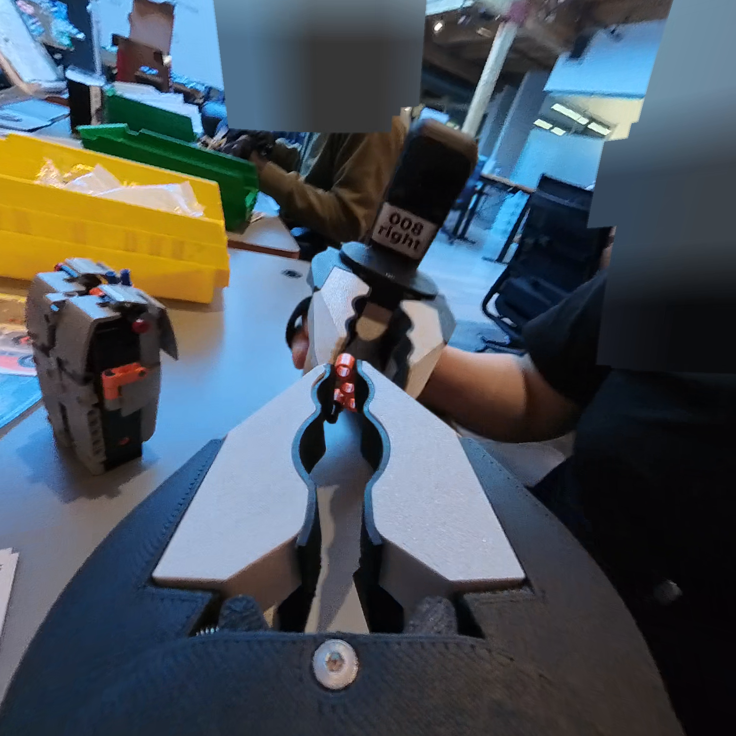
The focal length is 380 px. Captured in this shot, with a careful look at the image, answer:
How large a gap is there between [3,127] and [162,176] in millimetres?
759

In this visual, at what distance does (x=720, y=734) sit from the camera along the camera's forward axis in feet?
0.688

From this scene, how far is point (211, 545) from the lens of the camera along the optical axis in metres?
0.066

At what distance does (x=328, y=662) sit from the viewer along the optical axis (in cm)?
4.9

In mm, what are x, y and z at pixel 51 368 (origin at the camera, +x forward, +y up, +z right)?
(210, -1, -184)

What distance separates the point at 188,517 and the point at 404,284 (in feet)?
0.682

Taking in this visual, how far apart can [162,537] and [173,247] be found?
0.427 meters

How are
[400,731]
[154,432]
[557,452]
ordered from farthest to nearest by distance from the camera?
1. [557,452]
2. [154,432]
3. [400,731]

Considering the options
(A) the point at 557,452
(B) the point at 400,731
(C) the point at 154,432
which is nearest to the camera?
(B) the point at 400,731

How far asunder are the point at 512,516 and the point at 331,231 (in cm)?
107.2

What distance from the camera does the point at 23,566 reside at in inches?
6.93

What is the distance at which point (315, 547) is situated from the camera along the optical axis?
19.8 centimetres

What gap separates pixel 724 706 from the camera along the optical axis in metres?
0.212

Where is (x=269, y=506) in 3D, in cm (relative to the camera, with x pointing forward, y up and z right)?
(7.4, -2.9, -2.0)

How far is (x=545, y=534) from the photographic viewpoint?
71mm

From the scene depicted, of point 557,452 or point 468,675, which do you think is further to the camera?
point 557,452

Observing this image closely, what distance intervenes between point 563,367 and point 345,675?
1.368 ft

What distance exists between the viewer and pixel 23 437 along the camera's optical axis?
0.238 meters

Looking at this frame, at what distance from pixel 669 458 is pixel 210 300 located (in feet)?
1.552

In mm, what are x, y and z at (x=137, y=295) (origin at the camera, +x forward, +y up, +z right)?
(208, 39, -129)

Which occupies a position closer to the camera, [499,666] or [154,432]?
[499,666]

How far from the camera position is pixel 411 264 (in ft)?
0.954
